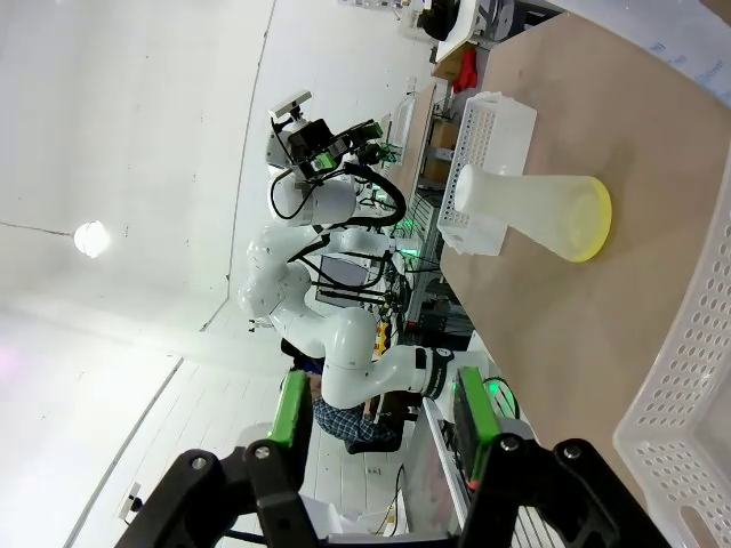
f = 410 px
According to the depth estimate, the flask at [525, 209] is 1.3 ft from the camera.
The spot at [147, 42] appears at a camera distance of 11.6 ft.
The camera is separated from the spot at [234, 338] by 13.7 ft.
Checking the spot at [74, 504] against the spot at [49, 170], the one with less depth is the spot at [74, 504].
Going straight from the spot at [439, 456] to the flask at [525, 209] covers 2.7 ft.
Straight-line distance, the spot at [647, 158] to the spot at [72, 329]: 15.6 ft.
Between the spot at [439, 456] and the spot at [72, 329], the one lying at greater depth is the spot at [72, 329].
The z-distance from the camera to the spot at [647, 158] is 1.2 ft.
